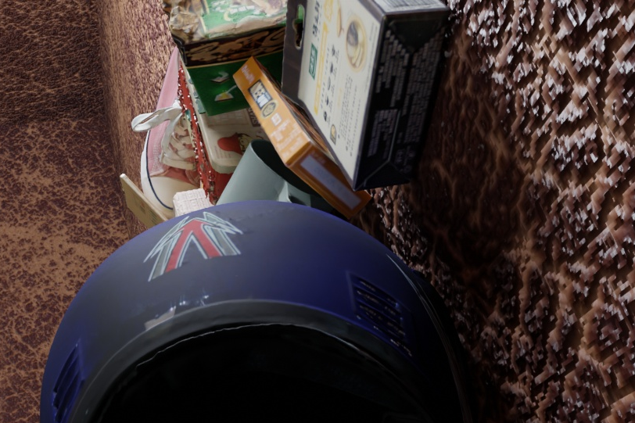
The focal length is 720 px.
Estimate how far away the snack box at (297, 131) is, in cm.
55.5
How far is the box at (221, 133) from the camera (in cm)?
71.8
